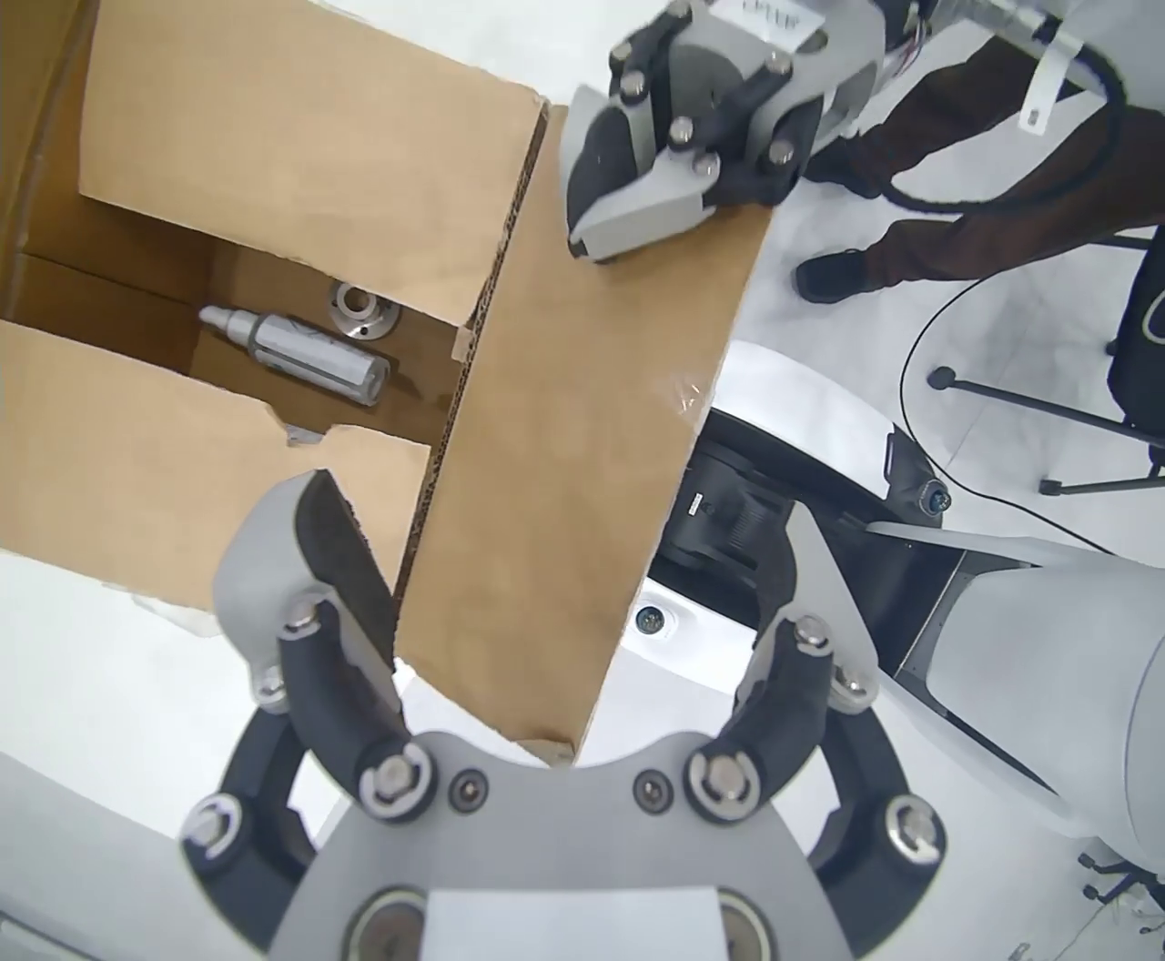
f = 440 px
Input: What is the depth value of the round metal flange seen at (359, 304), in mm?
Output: Around 341 millimetres
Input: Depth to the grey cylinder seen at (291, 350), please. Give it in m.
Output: Around 0.301 metres
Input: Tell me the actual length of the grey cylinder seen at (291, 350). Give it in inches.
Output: Around 5.7 inches
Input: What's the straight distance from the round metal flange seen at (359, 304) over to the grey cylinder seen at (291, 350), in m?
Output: Around 0.070 metres
